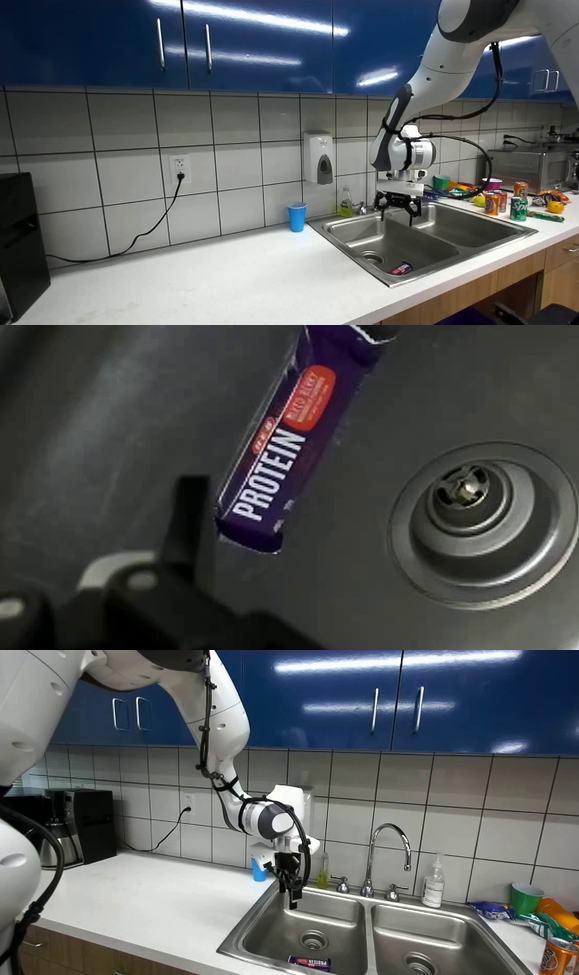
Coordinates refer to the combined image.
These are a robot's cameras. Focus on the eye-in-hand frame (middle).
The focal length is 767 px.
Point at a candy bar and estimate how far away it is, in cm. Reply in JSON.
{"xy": [295, 432], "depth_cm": 40.9}
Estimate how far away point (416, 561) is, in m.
0.474
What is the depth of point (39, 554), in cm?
41.2
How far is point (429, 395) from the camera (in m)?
0.421
